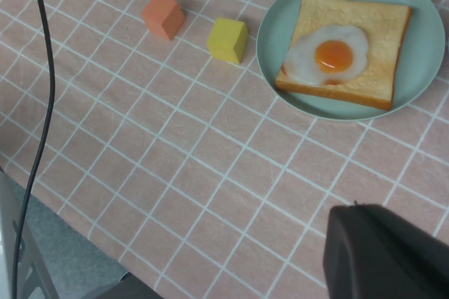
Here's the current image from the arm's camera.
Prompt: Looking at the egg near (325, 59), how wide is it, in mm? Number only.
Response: 81

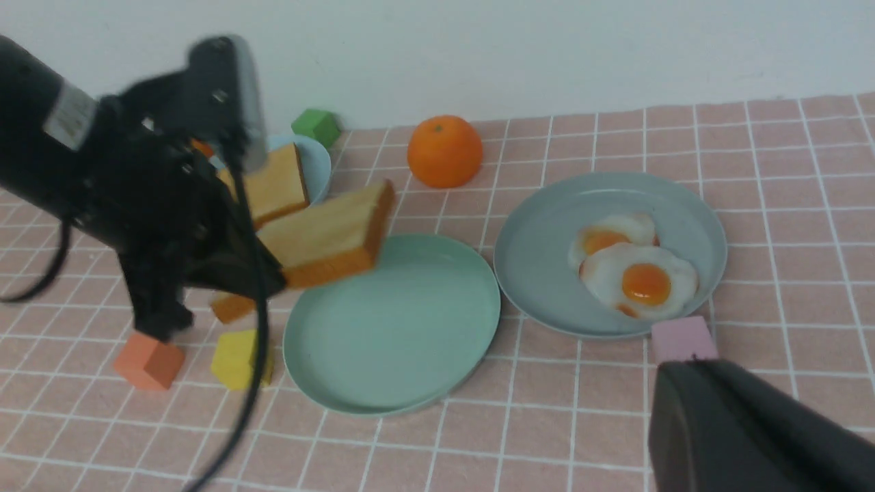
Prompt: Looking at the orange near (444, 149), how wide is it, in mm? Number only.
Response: 76

